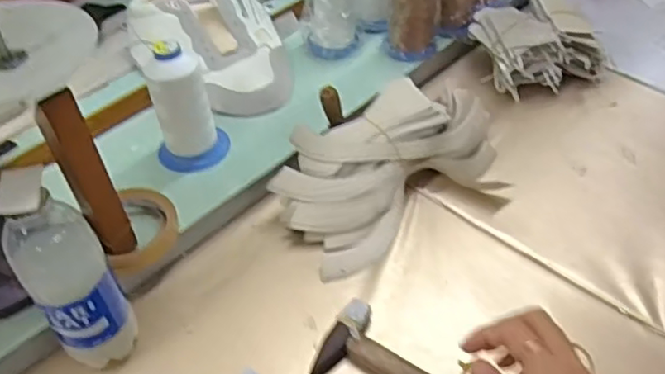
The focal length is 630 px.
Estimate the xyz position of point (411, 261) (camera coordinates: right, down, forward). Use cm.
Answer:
(7.9, 7.5, 62.8)

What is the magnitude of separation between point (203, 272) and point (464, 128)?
1.060ft

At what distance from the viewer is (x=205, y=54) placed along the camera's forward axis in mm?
764

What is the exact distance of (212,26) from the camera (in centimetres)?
78.7

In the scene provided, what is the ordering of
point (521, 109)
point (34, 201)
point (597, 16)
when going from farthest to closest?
point (597, 16) > point (521, 109) > point (34, 201)

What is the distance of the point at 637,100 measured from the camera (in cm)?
78.6

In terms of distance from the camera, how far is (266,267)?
0.633 metres

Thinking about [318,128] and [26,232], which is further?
[318,128]

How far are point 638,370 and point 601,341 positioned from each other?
36 mm

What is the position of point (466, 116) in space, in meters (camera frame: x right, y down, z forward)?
(0.150, -0.079, 0.705)

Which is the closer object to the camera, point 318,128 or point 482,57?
point 318,128

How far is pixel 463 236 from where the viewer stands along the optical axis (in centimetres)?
64.0

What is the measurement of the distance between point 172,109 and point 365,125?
205mm

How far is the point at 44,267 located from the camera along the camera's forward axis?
0.468m

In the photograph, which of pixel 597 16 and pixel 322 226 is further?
pixel 597 16

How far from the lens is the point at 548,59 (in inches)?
30.70

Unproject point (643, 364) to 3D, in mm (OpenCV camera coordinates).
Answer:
(265, 152, 534)

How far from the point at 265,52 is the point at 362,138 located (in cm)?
21.6

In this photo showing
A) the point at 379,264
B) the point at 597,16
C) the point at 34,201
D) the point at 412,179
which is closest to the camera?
the point at 34,201

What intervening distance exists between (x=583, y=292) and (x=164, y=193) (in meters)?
0.429

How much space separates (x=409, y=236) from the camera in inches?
25.50

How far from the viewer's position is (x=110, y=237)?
58.4cm

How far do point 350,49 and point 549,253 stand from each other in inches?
14.79
